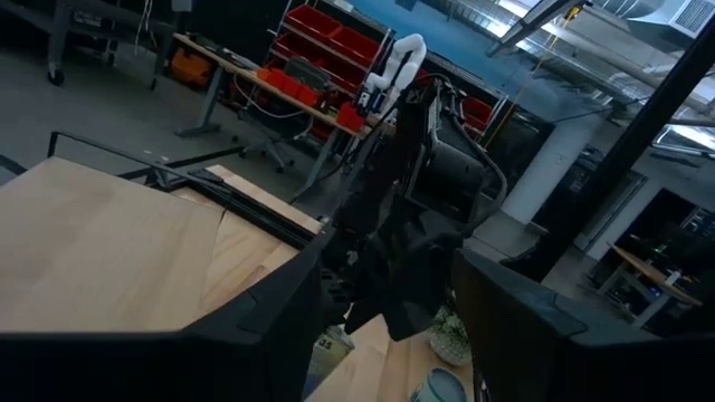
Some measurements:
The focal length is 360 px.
What's the depth of the point at <141, 293> in this frame, in metres?
0.31 m.
What distance is the shelf board at <101, 246> from the camera at, in metres?
0.33 m.
So how far away from us is the point at <679, 287> in this picture, in metres?
4.06 m.
Not the pixel distance, the real one: how far is the point at <692, 243> from the shelf board at <101, 246>, in metres?
6.50 m.
Measure how far the point at <140, 208> and the point at <141, 293> are from each other. (Unit: metres)
0.14 m.
What depth does the camera see the point at <274, 25> at, in metres?
4.22 m.
What distance separates the point at <638, 306> from the camera, in metres?
4.54 m.
